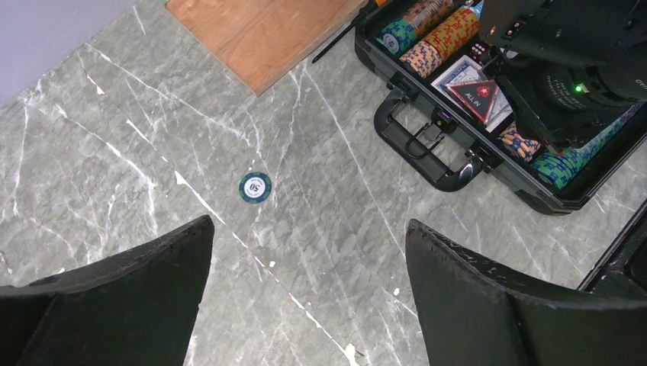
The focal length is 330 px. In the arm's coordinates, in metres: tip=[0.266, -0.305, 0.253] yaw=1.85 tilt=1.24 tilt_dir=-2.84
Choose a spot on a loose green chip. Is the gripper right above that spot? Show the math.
Loose green chip: at (255, 187)
Where the gripper would land: (331, 273)
Gap right in the image ≈ -0.094 m
Gap up in the image ≈ 0.102 m
Image right, in the arm's axes = (cos(yaw), sin(yaw)) = (cos(1.85), sin(1.85)) = (-0.276, 0.961)
Image up, in the arm's axes = (-sin(yaw), cos(yaw)) = (-0.961, -0.276)
Move = gap right × image right + gap up × image up = -0.094 × (-0.276, 0.961) + 0.102 × (-0.961, -0.276) = (-0.072, -0.118) m
Goal = tip + move = (0.266, -0.305) + (-0.072, -0.118) = (0.194, -0.423) m
Distance to move = √((-0.072)² + (-0.118)²) = 0.138 m
Lined up (within 0.02 m)? 0.138 ≥ 0.02, so no
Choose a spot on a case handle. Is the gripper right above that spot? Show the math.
Case handle: at (427, 164)
Where the gripper would land: (331, 273)
Gap right in the image ≈ 0.112 m
Gap up in the image ≈ 0.120 m
Image right, in the arm's axes = (cos(yaw), sin(yaw)) = (cos(1.85), sin(1.85)) = (-0.276, 0.961)
Image up, in the arm's axes = (-sin(yaw), cos(yaw)) = (-0.961, -0.276)
Move = gap right × image right + gap up × image up = 0.112 × (-0.276, 0.961) + 0.120 × (-0.961, -0.276) = (-0.146, 0.075) m
Goal = tip + move = (0.266, -0.305) + (-0.146, 0.075) = (0.120, -0.230) m
Distance to move = √((-0.146)² + 0.075²) = 0.164 m
Lined up (within 0.02 m)? 0.164 ≥ 0.02, so no
